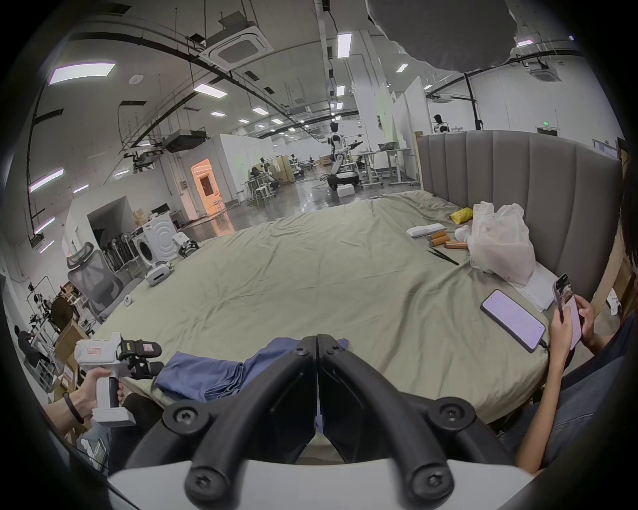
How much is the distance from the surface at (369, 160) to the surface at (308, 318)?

Approximately 185.3 in

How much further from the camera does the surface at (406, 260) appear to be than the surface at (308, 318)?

Approximately 3.6 in

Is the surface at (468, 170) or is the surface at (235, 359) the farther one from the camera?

The surface at (468, 170)

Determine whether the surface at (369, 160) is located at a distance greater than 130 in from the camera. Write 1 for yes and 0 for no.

1

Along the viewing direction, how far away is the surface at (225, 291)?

Approximately 23.2 in

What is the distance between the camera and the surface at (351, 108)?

Approximately 229.7 in

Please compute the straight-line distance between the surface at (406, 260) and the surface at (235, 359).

Approximately 20.0 in

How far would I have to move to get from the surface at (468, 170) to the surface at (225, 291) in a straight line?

Approximately 40.6 in

